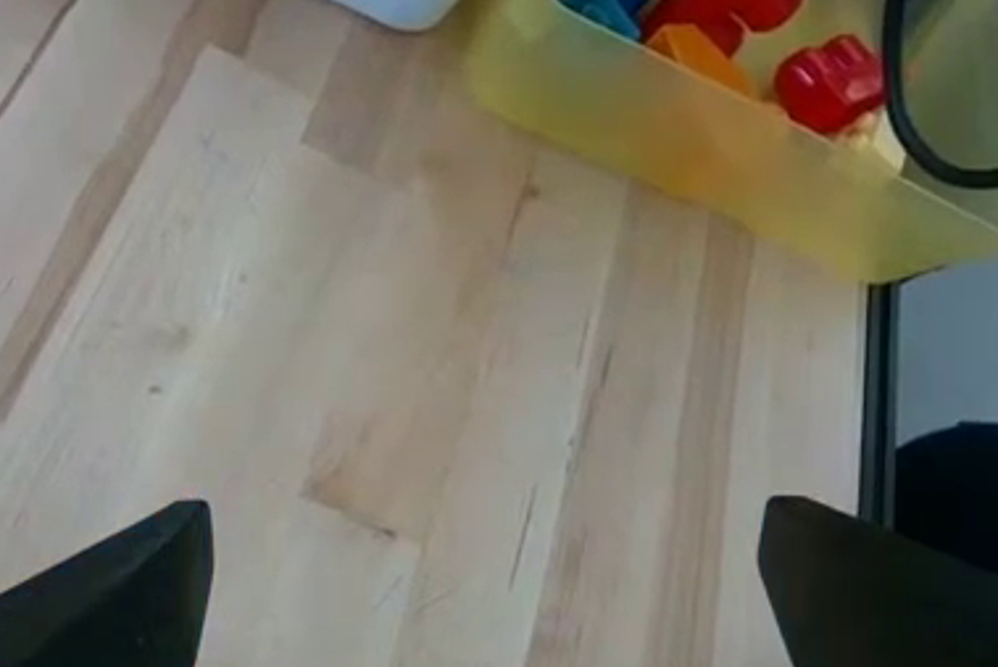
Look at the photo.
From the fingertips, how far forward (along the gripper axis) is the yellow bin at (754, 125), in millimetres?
Roughly 247 mm

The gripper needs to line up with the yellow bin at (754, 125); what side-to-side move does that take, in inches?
4.7 in to the right

